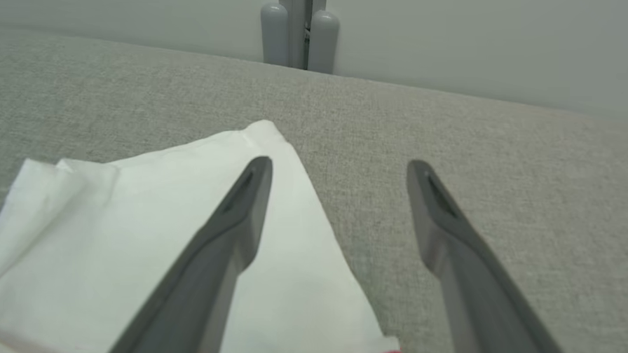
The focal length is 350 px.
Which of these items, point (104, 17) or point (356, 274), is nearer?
point (356, 274)

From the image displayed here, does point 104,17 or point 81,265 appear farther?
point 104,17

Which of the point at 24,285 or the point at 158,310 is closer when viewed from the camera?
the point at 158,310

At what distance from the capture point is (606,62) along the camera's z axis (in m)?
0.423

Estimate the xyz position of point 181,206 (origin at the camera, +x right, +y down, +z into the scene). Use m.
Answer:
(-0.057, 0.013, 0.154)

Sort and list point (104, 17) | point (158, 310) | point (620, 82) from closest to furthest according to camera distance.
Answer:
point (158, 310) < point (620, 82) < point (104, 17)

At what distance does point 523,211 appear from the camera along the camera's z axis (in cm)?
16.7

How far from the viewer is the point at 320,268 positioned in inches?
5.62

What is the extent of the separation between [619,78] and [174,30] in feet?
2.160

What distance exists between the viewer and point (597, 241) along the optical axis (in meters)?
0.160

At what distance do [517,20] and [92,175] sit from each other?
0.480 metres

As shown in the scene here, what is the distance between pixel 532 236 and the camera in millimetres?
159

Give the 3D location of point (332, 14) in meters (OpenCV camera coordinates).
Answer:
(0.025, -0.222, 0.452)

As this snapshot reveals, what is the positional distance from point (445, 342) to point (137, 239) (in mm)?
127

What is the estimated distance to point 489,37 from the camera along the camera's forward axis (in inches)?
17.04

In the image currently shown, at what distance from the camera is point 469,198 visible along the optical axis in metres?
0.170

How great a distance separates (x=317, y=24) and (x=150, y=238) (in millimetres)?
395

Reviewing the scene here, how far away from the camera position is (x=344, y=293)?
138 millimetres

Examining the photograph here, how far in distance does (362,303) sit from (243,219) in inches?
2.96

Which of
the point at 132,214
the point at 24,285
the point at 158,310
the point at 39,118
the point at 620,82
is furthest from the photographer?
the point at 620,82

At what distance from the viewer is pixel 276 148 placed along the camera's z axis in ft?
0.567

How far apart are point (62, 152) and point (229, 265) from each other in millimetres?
143

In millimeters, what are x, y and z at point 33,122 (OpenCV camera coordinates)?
(-144, -28, 182)
